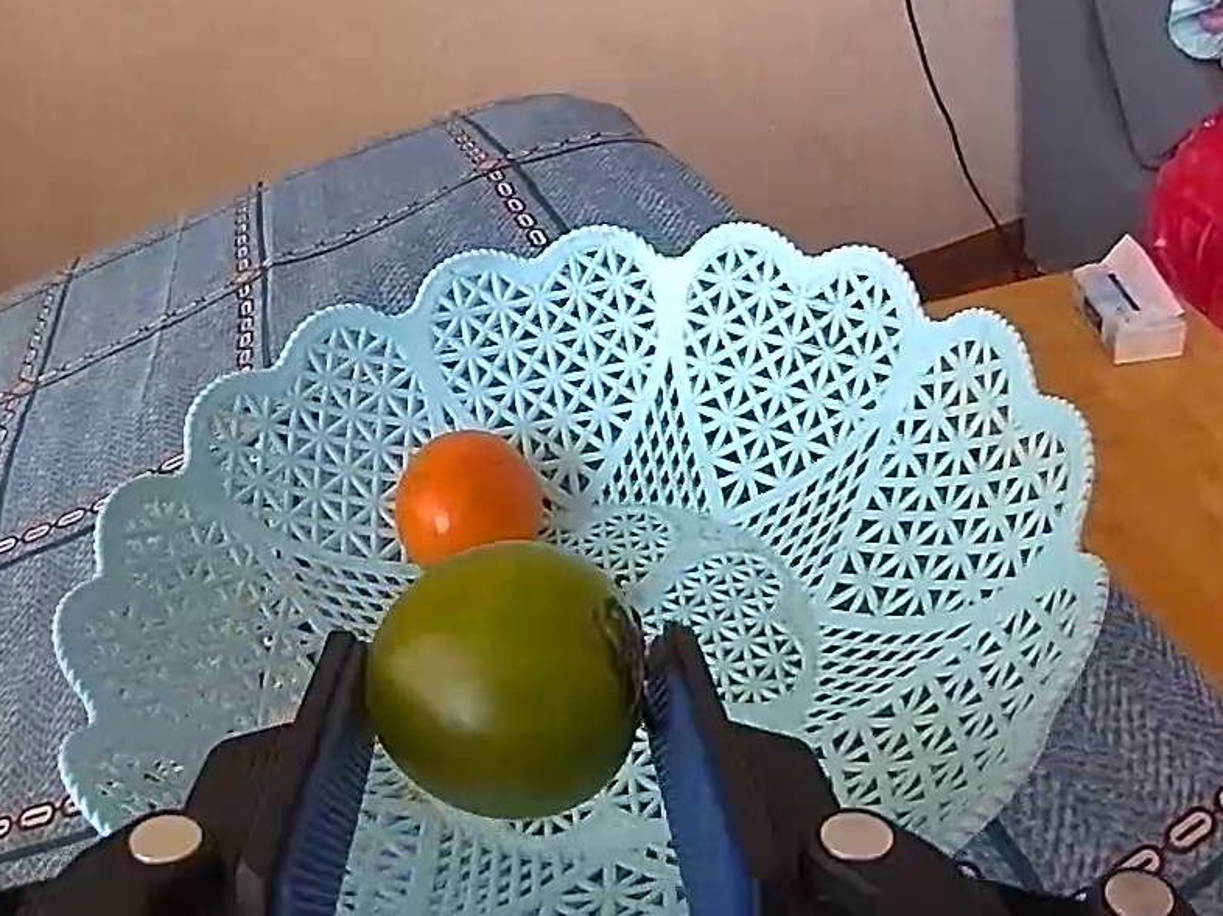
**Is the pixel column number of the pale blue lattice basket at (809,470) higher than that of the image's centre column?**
yes

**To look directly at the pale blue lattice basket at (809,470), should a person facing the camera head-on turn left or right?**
left

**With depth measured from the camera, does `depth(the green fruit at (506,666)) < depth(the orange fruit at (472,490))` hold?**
yes

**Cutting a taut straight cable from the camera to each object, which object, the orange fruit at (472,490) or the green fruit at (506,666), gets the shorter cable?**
the green fruit

